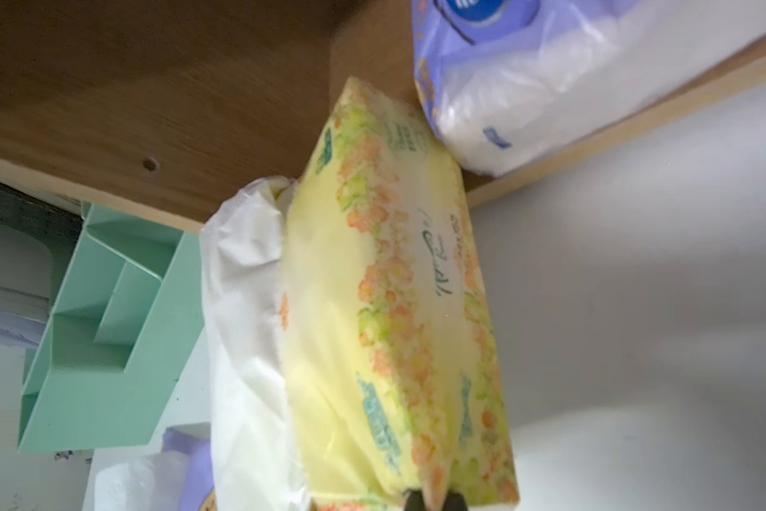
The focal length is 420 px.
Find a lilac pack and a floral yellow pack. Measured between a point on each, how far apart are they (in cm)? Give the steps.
Lilac pack: at (573, 10), depth ≈ 9.5 cm
Floral yellow pack: at (391, 371), depth ≈ 9.1 cm
Offset in the image plane ≈ 8.6 cm
Depth offset = 9.5 - 9.1 = 0.4 cm
Distance = √(offset in the image plane² + depth offset²) = √(8.6² + 0.4²) = 8.6 cm
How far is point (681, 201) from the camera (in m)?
0.130
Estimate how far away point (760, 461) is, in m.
0.108
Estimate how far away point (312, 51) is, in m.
0.240
